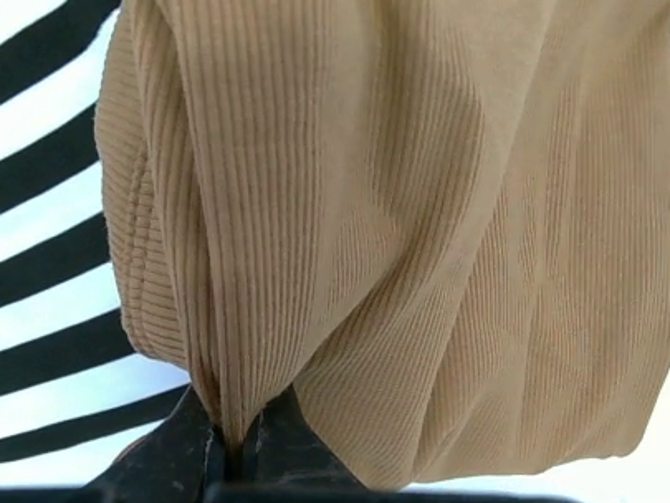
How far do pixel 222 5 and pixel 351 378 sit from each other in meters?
0.080

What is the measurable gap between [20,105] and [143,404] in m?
0.140

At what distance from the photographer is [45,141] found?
26.9 cm

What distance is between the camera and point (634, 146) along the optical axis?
8.30 inches

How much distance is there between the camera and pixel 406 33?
11.9cm

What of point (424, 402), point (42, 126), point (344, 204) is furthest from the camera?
point (42, 126)

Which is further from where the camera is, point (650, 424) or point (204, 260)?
point (650, 424)

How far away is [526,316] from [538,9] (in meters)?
0.085

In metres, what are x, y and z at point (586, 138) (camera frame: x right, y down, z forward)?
(0.075, -0.033, 0.205)

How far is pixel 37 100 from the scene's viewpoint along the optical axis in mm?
268

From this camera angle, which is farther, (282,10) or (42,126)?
(42,126)

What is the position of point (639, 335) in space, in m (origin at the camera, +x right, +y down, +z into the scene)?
(0.096, 0.027, 0.212)

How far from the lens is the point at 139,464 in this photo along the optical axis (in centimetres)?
8.4

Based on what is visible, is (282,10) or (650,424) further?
(650,424)

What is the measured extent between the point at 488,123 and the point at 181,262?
0.067m

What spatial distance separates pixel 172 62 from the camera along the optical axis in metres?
0.101

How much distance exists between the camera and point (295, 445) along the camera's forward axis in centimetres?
9.4

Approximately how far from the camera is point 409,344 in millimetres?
143

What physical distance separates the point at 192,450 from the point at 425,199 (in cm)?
6.7

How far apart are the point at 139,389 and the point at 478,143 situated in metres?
0.207

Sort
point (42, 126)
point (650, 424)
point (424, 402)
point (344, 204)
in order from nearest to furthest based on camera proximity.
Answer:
point (344, 204) < point (424, 402) < point (650, 424) < point (42, 126)

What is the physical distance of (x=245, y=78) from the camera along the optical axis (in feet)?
0.322

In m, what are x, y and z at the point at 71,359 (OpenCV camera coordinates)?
(-0.120, 0.049, 0.283)
